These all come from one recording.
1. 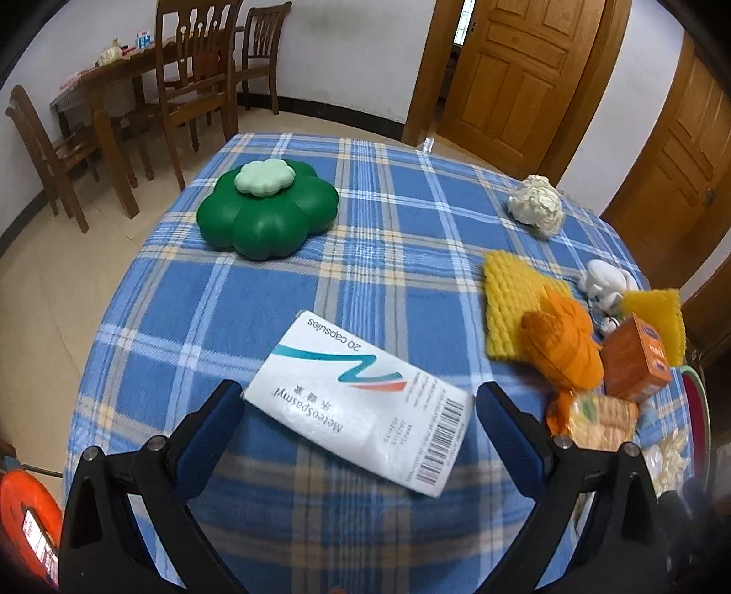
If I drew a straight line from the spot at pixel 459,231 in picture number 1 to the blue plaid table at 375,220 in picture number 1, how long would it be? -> 6.8 centimeters
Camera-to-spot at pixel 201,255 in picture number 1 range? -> 15.9 centimeters
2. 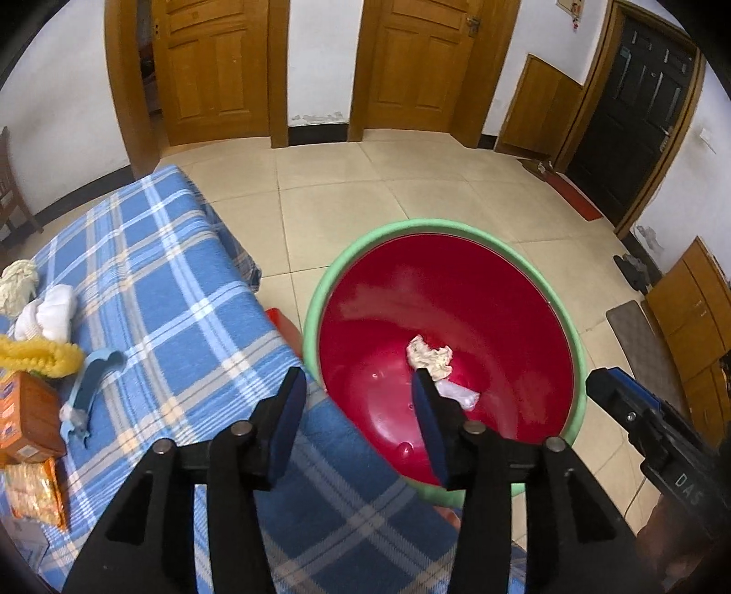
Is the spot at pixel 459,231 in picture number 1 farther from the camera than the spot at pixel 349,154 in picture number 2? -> no
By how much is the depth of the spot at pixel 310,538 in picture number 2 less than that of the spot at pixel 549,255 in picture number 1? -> 12.3 centimeters
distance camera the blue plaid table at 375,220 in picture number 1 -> 20.0 centimeters
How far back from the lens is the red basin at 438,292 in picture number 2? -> 32.4 centimeters
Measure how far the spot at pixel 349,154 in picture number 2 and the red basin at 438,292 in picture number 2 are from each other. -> 134.9 centimeters
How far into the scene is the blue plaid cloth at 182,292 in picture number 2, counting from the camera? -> 16.1 centimeters
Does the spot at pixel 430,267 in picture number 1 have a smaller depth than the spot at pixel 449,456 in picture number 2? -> no
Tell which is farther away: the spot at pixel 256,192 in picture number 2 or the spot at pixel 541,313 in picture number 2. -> the spot at pixel 256,192 in picture number 2
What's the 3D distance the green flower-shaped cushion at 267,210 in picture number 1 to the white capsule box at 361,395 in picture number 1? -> 11.5 centimeters
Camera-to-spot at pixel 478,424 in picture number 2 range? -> 7.6 centimeters
